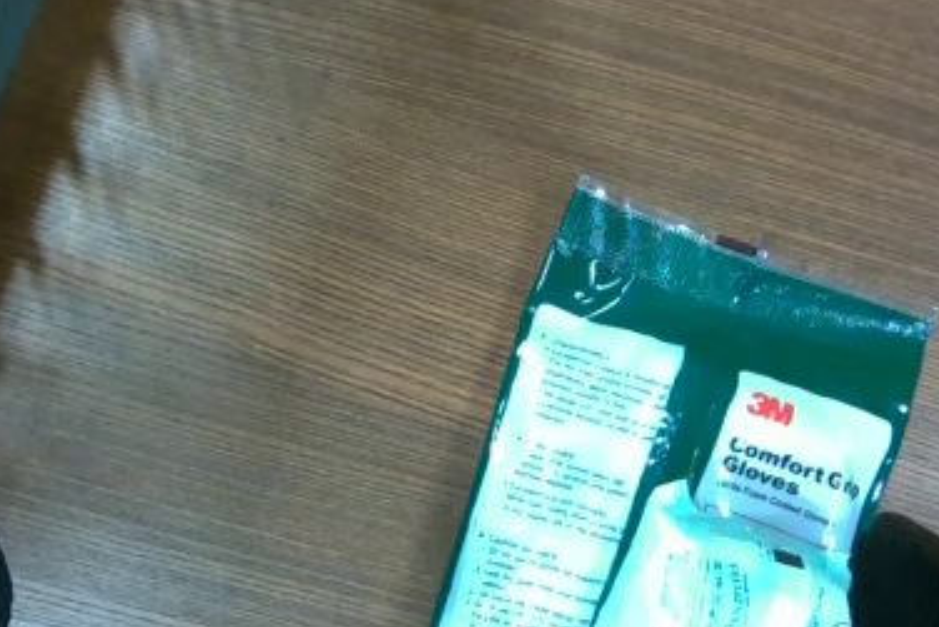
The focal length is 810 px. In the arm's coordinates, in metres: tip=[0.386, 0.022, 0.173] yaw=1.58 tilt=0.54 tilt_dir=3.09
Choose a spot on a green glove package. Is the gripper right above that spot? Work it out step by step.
Green glove package: at (710, 388)
Going straight down, the gripper lands at: (408, 422)
Gap right in the image ≈ 0.101 m
Gap up in the image ≈ 0.013 m
Image right, in the arm's axes = (cos(yaw), sin(yaw)) = (cos(1.58), sin(1.58)) = (-0.009, 1.000)
Image up, in the arm's axes = (-sin(yaw), cos(yaw)) = (-1.000, -0.009)
Move = gap right × image right + gap up × image up = 0.101 × (-0.009, 1.000) + 0.013 × (-1.000, -0.009) = (-0.014, 0.101) m
Target = tip + move = (0.386, 0.022) + (-0.014, 0.101) = (0.372, 0.123) m
Distance to move = √((-0.014)² + 0.101²) = 0.102 m
Lined up (within 0.02 m)? 0.102 ≥ 0.02, so no
